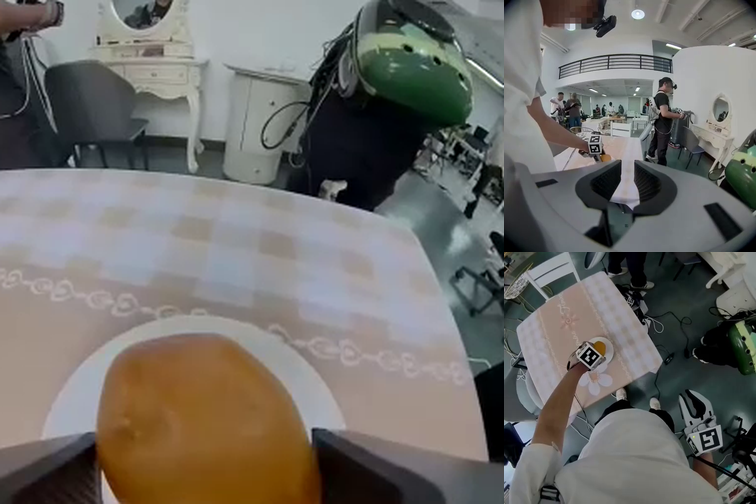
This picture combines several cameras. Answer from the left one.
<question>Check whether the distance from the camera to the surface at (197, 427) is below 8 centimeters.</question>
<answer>yes</answer>
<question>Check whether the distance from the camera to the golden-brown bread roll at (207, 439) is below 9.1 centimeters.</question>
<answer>yes</answer>
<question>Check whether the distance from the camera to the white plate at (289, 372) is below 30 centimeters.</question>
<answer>yes</answer>
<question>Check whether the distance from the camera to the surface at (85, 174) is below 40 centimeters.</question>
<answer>yes</answer>
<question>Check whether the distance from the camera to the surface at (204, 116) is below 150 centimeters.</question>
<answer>no</answer>
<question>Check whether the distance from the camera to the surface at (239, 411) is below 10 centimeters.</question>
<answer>yes</answer>
